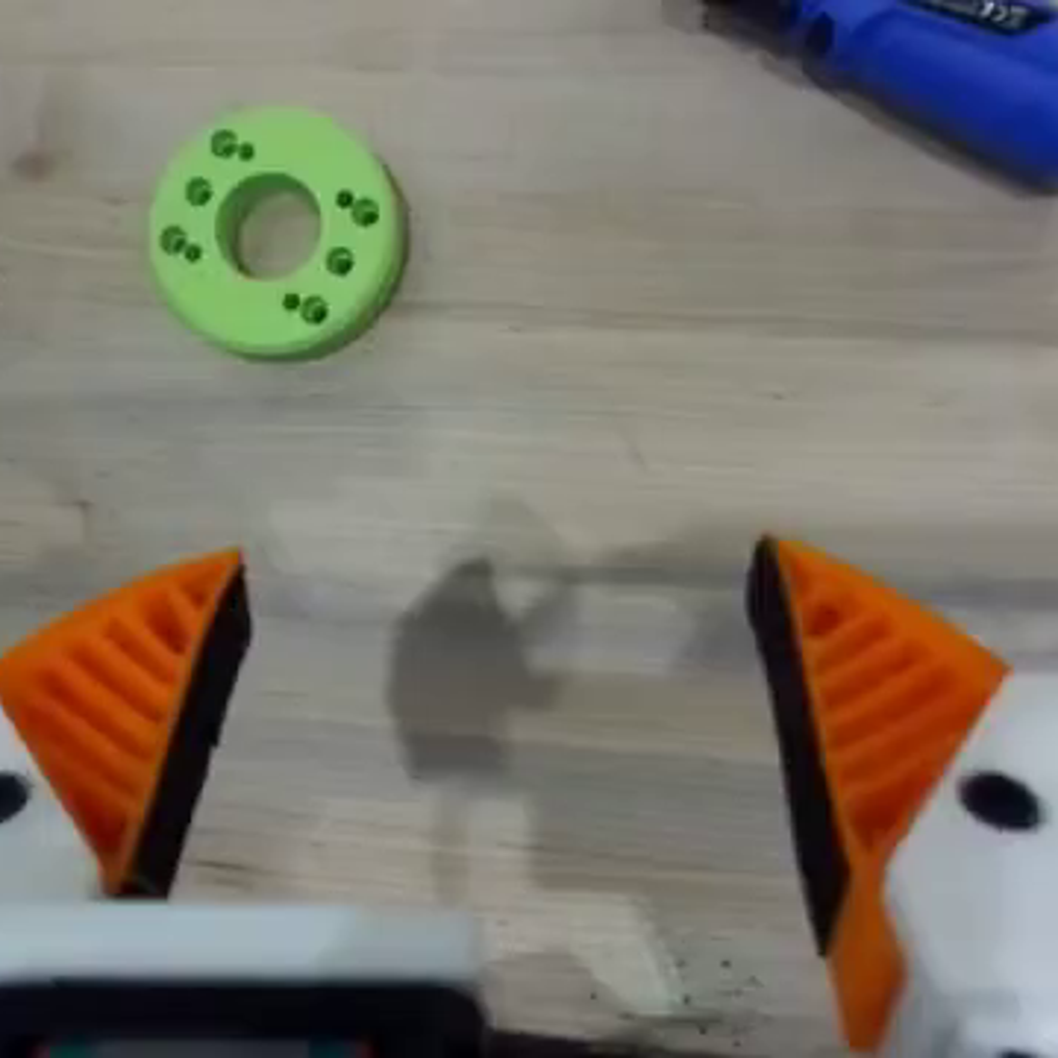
<question>Edge to edge, how wide is the green disc? Round it.</question>
<answer>9 cm.</answer>
<question>What's the camera's distance to the blue electric screwdriver? Round it.</question>
<answer>33 cm.</answer>
